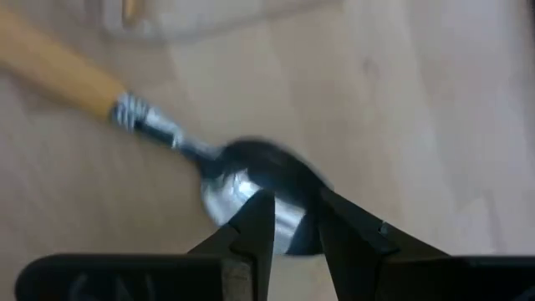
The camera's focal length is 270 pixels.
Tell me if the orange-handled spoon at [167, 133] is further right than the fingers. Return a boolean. False
